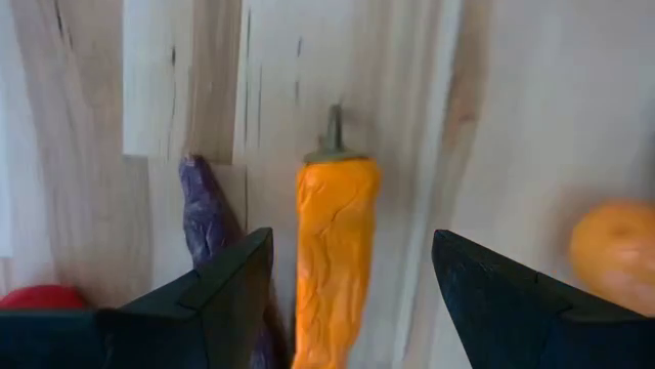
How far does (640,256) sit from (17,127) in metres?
0.239

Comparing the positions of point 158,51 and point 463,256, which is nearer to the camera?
point 463,256

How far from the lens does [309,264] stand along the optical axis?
0.116 meters

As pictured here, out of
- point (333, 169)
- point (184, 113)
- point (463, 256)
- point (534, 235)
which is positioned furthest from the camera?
point (534, 235)

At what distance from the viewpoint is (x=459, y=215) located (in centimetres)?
15.0

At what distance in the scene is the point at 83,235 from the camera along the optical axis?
13.7 cm

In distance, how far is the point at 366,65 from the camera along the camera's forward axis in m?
0.133

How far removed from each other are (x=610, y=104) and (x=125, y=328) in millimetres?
190

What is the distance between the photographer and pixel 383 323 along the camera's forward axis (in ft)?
0.517

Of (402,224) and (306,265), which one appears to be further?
(402,224)

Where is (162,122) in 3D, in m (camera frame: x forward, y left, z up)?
(0.131, 0.067, 0.026)

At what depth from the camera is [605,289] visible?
0.130 m

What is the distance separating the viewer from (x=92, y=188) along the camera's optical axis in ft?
0.439

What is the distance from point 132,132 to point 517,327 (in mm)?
143

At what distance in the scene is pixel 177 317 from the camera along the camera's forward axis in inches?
2.04

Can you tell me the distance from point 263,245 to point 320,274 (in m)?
0.032

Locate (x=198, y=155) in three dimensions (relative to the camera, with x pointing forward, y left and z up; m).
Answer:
(0.135, 0.054, 0.013)

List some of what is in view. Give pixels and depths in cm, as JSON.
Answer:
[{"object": "orange pepper", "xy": [330, 256], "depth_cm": 11.6}]
